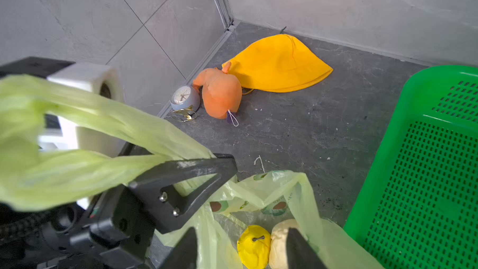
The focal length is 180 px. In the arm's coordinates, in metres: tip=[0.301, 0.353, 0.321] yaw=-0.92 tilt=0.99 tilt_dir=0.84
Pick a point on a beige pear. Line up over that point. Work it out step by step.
Beige pear: pixel (279, 245)
Spot straight below the gripper: (288, 238)
Offset right in the image ≈ -0.008 m
Offset up in the image ≈ -0.011 m
Image right, in the arm's axes = (cos(yaw), sin(yaw)) = (cos(-0.92), sin(-0.92)) = (0.606, -0.796)
Image up, in the arm's axes = (-sin(yaw), cos(yaw)) = (0.796, 0.606)
Move = offset right * image right + offset up * image up = -0.008 * (0.606, -0.796) + (-0.011) * (0.796, 0.606) = (-0.014, 0.000) m
Target = tip + move = (0.301, 0.353) + (-0.014, 0.000) = (0.287, 0.353) m
Length of the move = sqrt((-0.014)^2 + 0.000^2) = 0.014 m
Lined up before the move (within 0.02 m)? 0.014 < 0.02, so yes
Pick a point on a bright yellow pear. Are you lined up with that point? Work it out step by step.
Bright yellow pear: pixel (253, 248)
Spot straight below the gripper: (288, 238)
Offset right in the image ≈ -0.049 m
Offset up in the image ≈ -0.015 m
Image right, in the arm's axes = (cos(yaw), sin(yaw)) = (cos(-0.92), sin(-0.92)) = (0.606, -0.796)
Image up, in the arm's axes = (-sin(yaw), cos(yaw)) = (0.796, 0.606)
Move = offset right * image right + offset up * image up = -0.049 * (0.606, -0.796) + (-0.015) * (0.796, 0.606) = (-0.042, 0.030) m
Target = tip + move = (0.301, 0.353) + (-0.042, 0.030) = (0.259, 0.383) m
Length of the move = sqrt((-0.042)^2 + 0.030^2) = 0.052 m
Lined up (within 0.02 m)? 0.052 >= 0.02, so no
